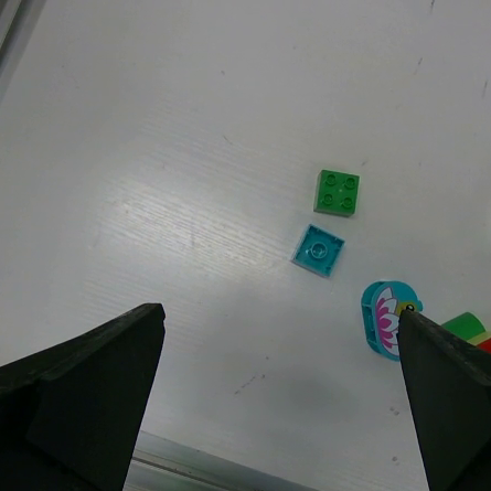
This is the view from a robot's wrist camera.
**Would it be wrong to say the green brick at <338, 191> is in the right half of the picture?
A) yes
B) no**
B) no

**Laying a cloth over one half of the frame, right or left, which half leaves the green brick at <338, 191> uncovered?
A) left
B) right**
A) left

